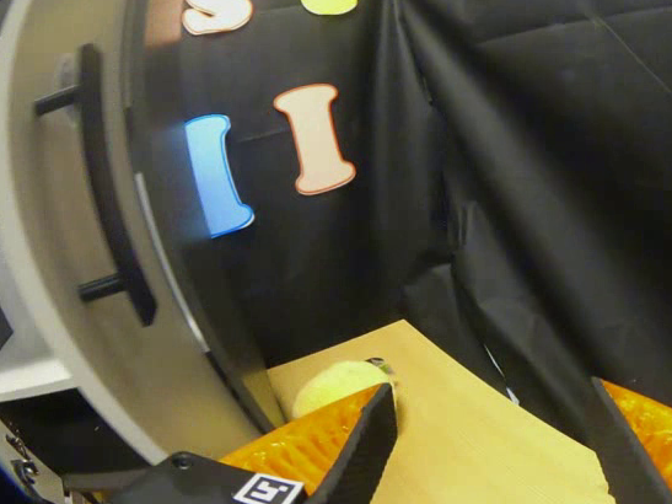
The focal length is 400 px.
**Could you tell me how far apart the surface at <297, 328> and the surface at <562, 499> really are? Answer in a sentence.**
A straight line from the surface at <297, 328> to the surface at <562, 499> would be 78.2 cm long.

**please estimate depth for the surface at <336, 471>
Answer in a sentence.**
The distance from the camera to the surface at <336, 471> comes out to 9.4 cm.

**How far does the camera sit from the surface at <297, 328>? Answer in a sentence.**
The depth of the surface at <297, 328> is 102.1 cm.

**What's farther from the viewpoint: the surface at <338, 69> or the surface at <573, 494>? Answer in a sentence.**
Of the surface at <338, 69> and the surface at <573, 494>, the one farther from the camera is the surface at <338, 69>.

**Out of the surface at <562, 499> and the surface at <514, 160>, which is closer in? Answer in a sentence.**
Comparing how far the surface at <562, 499> and the surface at <514, 160> are from the camera, the nearer is the surface at <562, 499>.

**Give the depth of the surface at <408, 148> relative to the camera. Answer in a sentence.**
The range from the camera to the surface at <408, 148> is 104.6 cm.

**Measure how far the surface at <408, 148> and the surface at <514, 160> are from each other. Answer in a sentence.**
The vector from the surface at <408, 148> to the surface at <514, 160> has a length of 34.0 cm.

